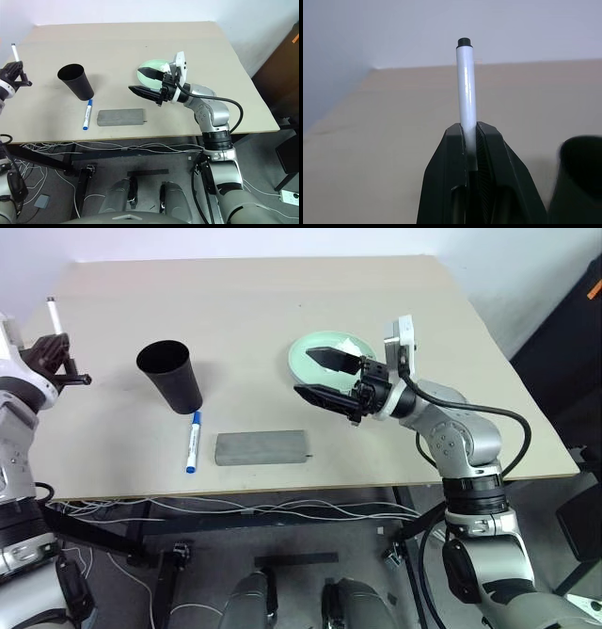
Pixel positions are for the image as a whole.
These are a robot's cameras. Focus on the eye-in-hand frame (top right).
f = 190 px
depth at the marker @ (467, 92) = 3.8in
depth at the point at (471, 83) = 3.8in
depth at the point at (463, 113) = 3.7in
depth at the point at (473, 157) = 3.4in
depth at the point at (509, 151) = 2.7in
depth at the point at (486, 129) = 3.3in
